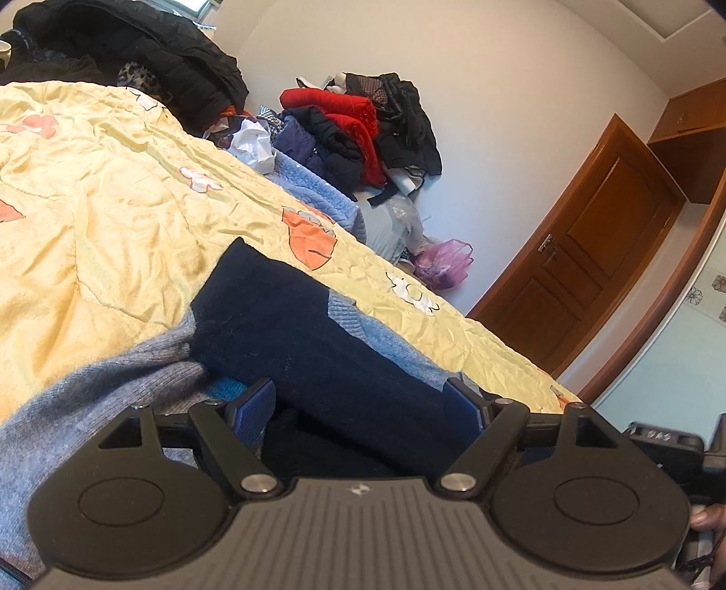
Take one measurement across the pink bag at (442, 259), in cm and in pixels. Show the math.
Physical size ≈ 28.8 cm
Edge pixels: (438, 243), (450, 289)
Size in pixels = √((450 - 438)² + (289 - 243)²) = 48 px
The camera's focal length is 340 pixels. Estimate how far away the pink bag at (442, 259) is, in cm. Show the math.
Distance from the camera = focal length · physical size / size in pixels = 340 · 28.8 / 48 = 204.0 cm
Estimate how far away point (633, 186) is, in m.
1.716
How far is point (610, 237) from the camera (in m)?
1.869
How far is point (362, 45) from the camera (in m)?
1.907
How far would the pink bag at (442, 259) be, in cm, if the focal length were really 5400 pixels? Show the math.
Distance from the camera = focal length · physical size / size in pixels = 5400 · 28.8 / 48 = 3240.0 cm
